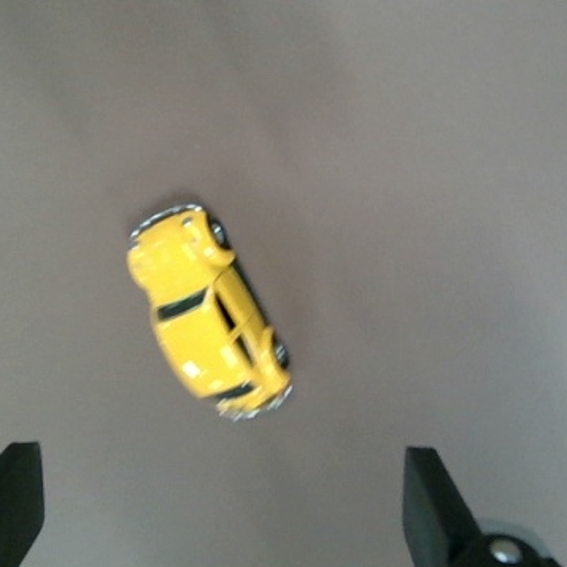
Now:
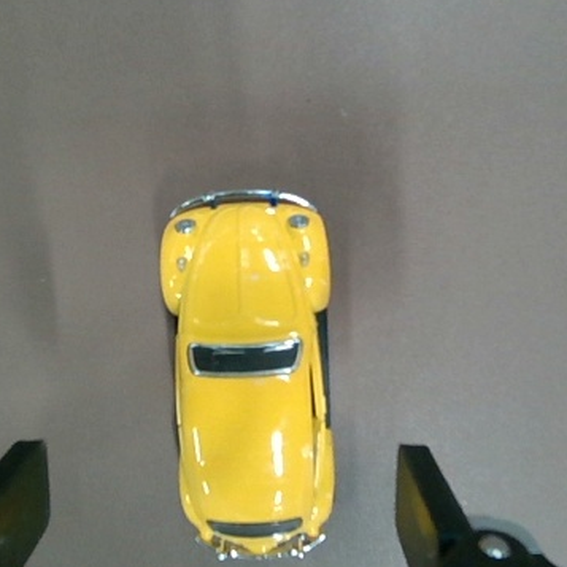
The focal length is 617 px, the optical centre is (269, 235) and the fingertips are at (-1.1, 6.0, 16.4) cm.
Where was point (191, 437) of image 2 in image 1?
[169, 352]
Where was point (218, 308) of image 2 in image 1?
[159, 286]
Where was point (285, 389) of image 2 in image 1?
[202, 316]
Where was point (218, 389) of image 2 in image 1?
[172, 325]
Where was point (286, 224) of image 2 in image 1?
[181, 225]
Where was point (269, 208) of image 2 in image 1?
[172, 220]
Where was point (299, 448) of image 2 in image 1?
[224, 346]
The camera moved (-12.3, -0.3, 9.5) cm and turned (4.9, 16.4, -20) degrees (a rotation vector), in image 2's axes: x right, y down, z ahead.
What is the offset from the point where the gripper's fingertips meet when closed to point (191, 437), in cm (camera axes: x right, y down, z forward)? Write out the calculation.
Match in image 1: (169, 352)
Lens distortion: small
Without the rotation = (169, 352) rotated by (-4.9, -16.4, 20) degrees = (-77, 342)
Shift in x = -77 - 191 = -268 px
Pixels from centre = -77 - 269 = -346 px
Depth = (focal length * move right - pixels from centre * move ahead) / shift = (617 * (-12.3) - (-346) * 9.5) / (-268) = (-7589.1 - (-3287)) / (-268) = -4302.1 / (-268) = 16.1 cm
Right of the camera = (x - centre x) * depth / focal length = (191 - 269) * 16.1 / 617 = -2.0 cm
Down from the camera = (y - centre y) * depth / focal length = (437 - 235) * 16.1 / 617 = 5.3 cm
From the fingertips = (right, down, depth) - fingertips = (-2.0, 5.3, 16.1) - (-1.1, 6.0, 16.4) = (-0.9, -0.7, -0.3) cm
Would the fingertips close on that exact spot? yes
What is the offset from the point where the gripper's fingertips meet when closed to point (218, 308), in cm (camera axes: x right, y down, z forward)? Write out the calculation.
Match in image 1: (159, 286)
Lens distortion: small
Without the rotation = (159, 286) rotated by (-4.9, -16.4, 20) degrees = (-59, 268)
Shift in x = -59 - 218 = -277 px
Pixels from centre = -59 - 269 = -328 px
Depth = (focal length * move right - pixels from centre * move ahead) / shift = (617 * (-12.3) - (-328) * 9.5) / (-277) = (-7589.1 - (-3116)) / (-277) = -4473.1 / (-277) = 16.1 cm
Right of the camera = (x - centre x) * depth / focal length = (218 - 269) * 16.1 / 617 = -1.3 cm
Down from the camera = (y - centre y) * depth / focal length = (308 - 235) * 16.1 / 617 = 1.9 cm
From the fingertips = (right, down, depth) - fingertips = (-1.3, 1.9, 16.1) - (-1.1, 6.0, 16.4) = (-0.2, -4.1, -0.3) cm
Would the fingertips close on that exact spot? no
